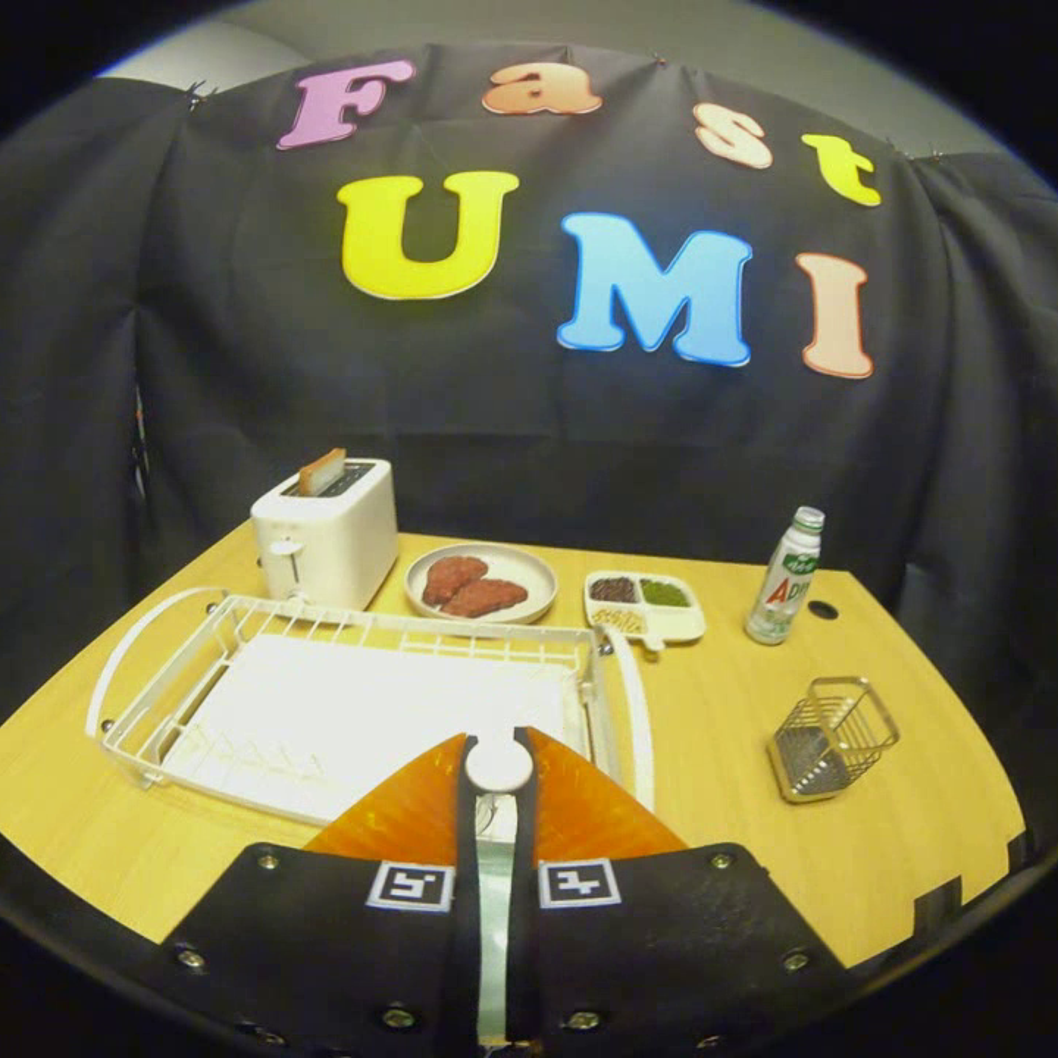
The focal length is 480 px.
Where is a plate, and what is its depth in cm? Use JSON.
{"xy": [515, 567], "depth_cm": 72.1}
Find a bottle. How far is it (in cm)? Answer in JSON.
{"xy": [795, 556], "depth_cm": 51.9}
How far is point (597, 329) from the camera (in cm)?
76.8
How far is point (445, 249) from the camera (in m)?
0.710
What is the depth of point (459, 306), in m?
0.759
